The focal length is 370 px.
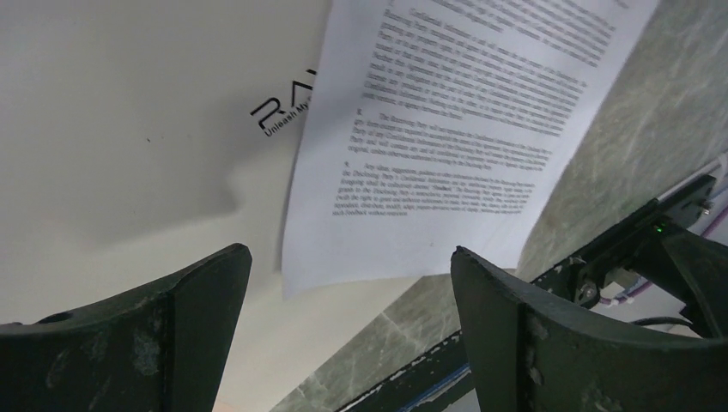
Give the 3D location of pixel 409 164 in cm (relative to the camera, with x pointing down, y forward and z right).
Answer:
(-2.4, 20.6, 2.6)

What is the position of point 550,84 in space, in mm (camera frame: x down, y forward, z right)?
(-76, 226, 115)

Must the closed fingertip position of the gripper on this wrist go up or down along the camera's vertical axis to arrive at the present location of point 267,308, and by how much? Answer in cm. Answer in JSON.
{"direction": "down", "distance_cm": 3.7}

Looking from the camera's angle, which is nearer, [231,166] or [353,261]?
[231,166]

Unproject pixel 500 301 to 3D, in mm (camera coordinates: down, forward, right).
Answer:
(24, 95, 35)

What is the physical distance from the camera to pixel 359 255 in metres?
0.219

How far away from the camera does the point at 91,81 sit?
0.123m

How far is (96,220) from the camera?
5.56 inches

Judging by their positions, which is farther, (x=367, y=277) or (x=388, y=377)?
(x=388, y=377)

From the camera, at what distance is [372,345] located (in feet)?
0.932

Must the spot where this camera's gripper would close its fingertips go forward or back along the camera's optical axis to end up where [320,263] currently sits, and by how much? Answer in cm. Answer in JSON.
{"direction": "forward", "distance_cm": 5.8}

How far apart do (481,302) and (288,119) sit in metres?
0.107

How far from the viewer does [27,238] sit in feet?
0.436

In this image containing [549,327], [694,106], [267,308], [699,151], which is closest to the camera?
[549,327]

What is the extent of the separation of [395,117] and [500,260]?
0.169 meters

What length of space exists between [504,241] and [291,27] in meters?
0.221

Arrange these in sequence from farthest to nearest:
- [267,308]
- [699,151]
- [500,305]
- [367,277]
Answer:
[699,151]
[367,277]
[267,308]
[500,305]

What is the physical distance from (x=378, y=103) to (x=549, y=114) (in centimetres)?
12.9

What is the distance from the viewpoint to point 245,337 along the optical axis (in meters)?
0.203

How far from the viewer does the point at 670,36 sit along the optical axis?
255 mm

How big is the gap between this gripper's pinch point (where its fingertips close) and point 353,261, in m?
0.071

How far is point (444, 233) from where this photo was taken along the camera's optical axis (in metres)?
0.249

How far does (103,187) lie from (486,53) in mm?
188

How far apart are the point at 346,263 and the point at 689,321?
13.46 inches

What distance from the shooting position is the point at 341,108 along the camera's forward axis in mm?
170

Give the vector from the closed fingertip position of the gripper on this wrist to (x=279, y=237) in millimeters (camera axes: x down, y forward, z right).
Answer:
(-3, 37, -36)

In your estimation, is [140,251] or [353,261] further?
[353,261]
